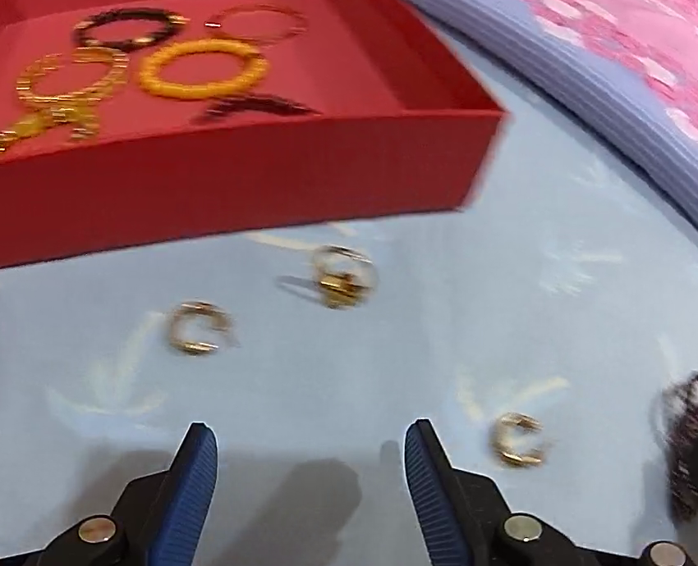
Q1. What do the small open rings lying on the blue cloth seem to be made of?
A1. They seem to be made of gold-coloured metal.

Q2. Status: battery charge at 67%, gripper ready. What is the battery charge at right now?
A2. The battery charge is at 67%.

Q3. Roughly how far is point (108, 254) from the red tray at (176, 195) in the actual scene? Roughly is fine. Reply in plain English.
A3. About 36 millimetres, straight-line.

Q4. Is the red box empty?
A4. No, there are several bracelets in it.

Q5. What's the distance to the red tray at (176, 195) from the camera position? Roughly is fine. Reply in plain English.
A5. About 155 millimetres from the camera.

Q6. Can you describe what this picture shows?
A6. A gripper is held over a light blue patterned cloth with small gold-coloured rings or earrings lying on it, beside a red box holding several bracelets and a pink and bluish-purple fabric.

